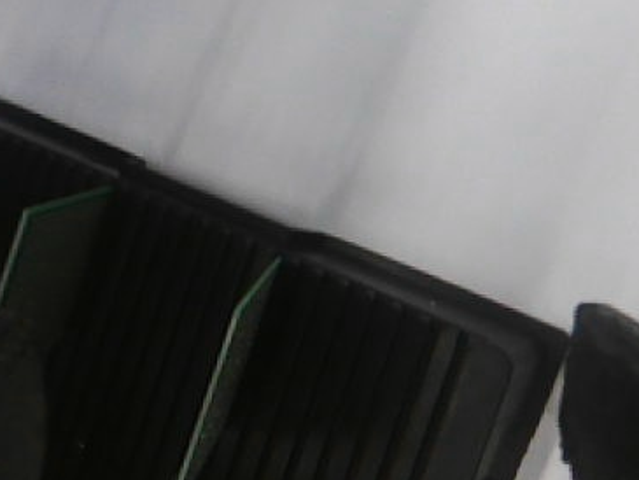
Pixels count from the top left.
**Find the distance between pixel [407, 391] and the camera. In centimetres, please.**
26.1 centimetres

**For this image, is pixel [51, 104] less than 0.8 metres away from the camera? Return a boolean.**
True

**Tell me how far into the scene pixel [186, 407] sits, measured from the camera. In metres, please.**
0.293 metres

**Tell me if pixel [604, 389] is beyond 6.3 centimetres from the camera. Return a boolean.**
True

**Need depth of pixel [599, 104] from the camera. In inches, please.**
11.0 inches

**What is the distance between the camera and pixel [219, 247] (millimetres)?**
291 millimetres

